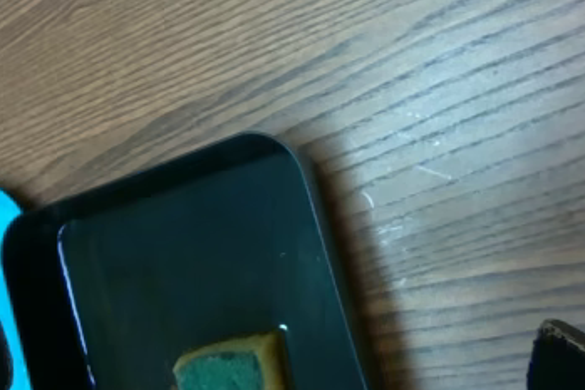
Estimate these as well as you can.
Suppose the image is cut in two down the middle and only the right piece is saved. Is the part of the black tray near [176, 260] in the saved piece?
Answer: No
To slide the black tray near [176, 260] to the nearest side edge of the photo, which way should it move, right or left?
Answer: Left
